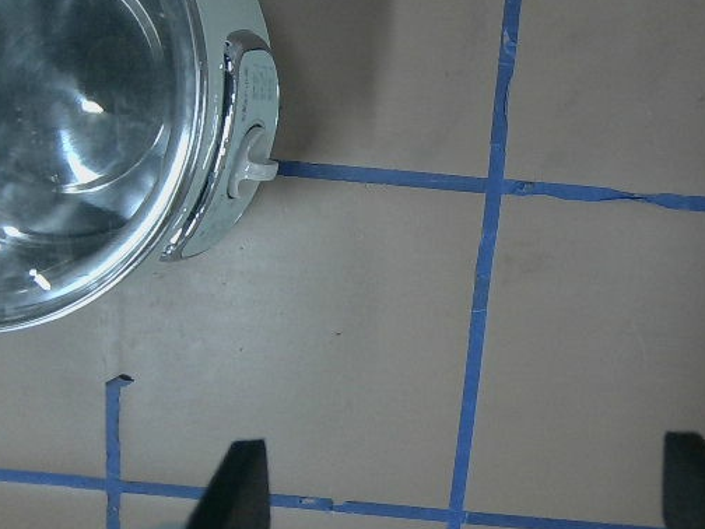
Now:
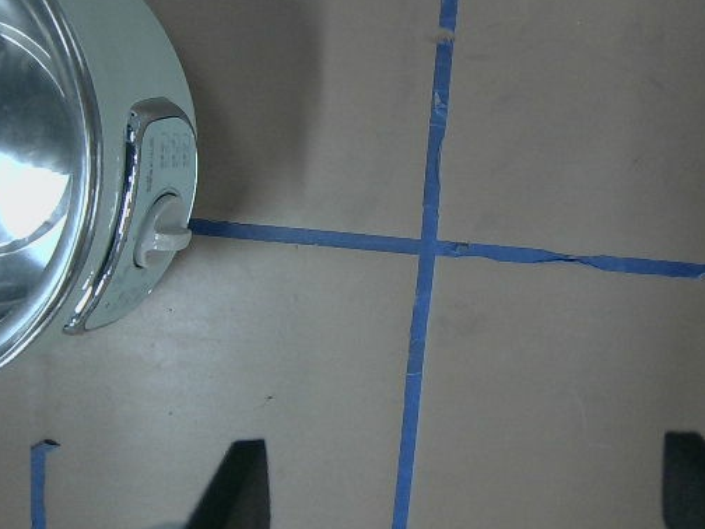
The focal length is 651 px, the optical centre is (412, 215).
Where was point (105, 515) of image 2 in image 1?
[178, 448]
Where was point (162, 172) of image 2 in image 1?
[254, 103]
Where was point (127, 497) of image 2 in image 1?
[200, 430]
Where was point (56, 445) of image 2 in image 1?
[131, 381]
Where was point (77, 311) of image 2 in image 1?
[174, 240]
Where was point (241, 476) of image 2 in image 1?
on the gripper
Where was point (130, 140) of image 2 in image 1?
[228, 69]
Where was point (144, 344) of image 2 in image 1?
[216, 282]
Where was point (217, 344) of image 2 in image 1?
[287, 282]
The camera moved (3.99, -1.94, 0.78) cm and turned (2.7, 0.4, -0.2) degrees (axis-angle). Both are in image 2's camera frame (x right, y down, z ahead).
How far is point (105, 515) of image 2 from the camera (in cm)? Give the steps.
In image 1: (178, 448)
Lens distortion: small
With the camera's turn undone = (178, 448) rotated by (-2.7, -0.4, 0.2) degrees = (168, 483)
Disparity in x = 168 - 105 = 63 px
Pixels from centre = 168 - 412 = -244 px
Depth = (focal length × move right - pixels from centre × move ahead) / disparity = (651 × 3.99 - (-244) × 0.78) / 63 = (2597.49 - (-190.32)) / 63 = 2787.81 / 63 = 44.3 cm
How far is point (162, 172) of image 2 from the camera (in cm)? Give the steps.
In image 1: (254, 103)
Lens distortion: small
With the camera's turn undone = (254, 103) rotated by (-2.7, -0.4, 0.2) degrees = (251, 134)
Disparity in x = 251 - 162 = 89 px
Pixels from centre = 251 - 412 = -161 px
Depth = (focal length × move right - pixels from centre × move ahead) / disparity = (651 × 3.99 - (-161) × 0.78) / 89 = (2597.49 - (-125.58)) / 89 = 2723.07 / 89 = 30.6 cm
